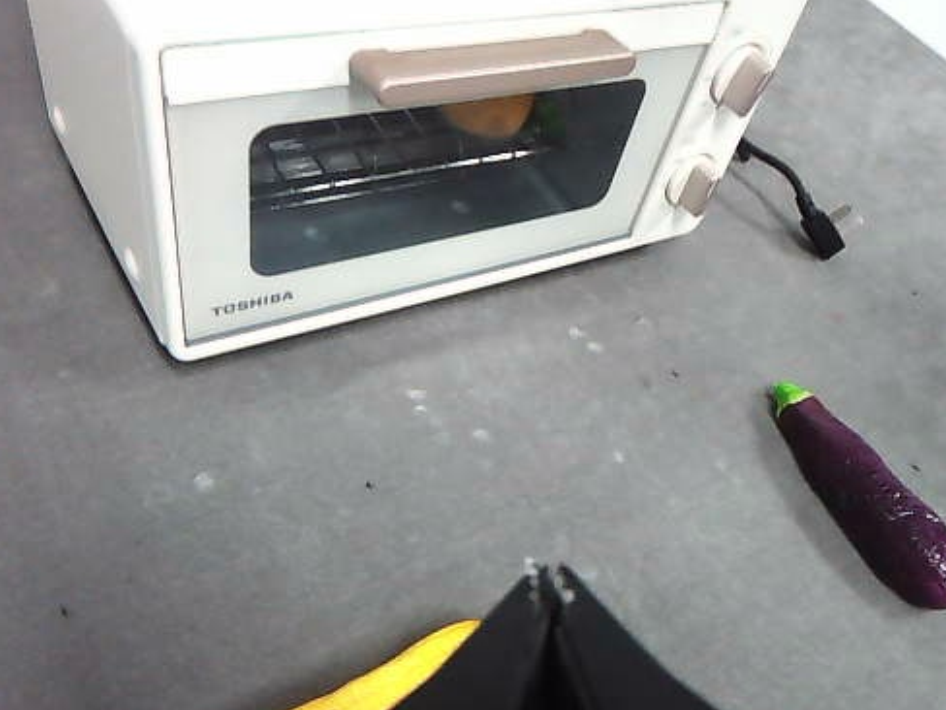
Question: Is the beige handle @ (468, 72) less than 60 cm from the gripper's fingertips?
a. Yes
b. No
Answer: a

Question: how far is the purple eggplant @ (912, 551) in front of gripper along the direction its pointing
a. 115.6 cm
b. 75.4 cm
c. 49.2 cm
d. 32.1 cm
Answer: d

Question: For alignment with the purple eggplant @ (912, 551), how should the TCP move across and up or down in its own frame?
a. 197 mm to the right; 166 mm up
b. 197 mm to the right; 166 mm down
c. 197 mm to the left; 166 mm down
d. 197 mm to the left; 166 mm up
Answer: b

